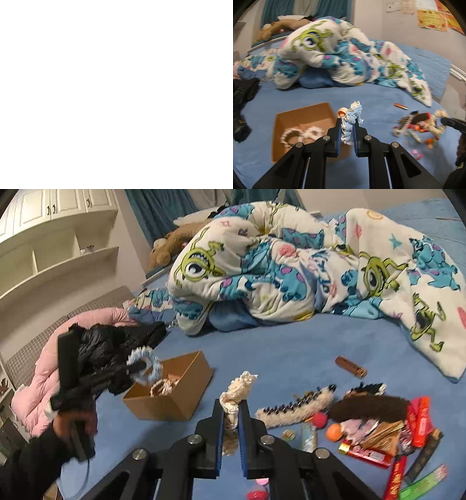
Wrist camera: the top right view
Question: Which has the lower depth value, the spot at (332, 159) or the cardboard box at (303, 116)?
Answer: spot at (332, 159)

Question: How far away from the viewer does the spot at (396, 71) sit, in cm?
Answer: 65.1

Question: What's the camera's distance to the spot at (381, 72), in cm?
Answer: 65.0

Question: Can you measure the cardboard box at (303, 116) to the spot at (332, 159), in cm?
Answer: 17.7

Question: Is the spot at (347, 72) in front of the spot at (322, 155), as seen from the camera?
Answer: No.

